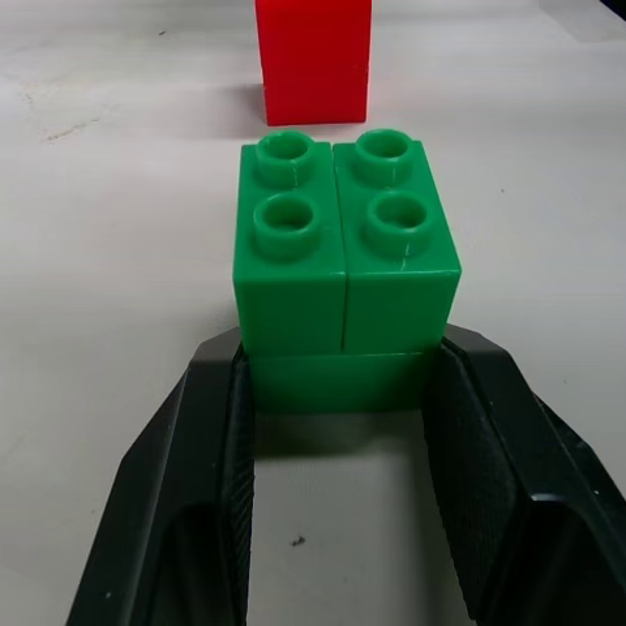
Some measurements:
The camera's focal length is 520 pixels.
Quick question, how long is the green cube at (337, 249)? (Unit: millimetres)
48 millimetres
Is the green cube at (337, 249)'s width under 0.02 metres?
no
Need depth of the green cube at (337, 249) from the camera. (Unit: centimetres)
7.7 centimetres
